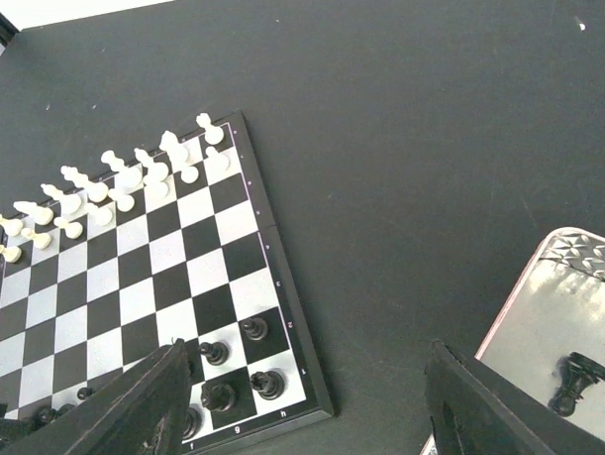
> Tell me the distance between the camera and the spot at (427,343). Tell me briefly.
It's about 24.7 centimetres away.
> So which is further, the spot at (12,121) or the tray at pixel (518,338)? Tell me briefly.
The spot at (12,121) is further.
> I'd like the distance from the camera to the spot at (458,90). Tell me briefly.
Around 33.0 centimetres.
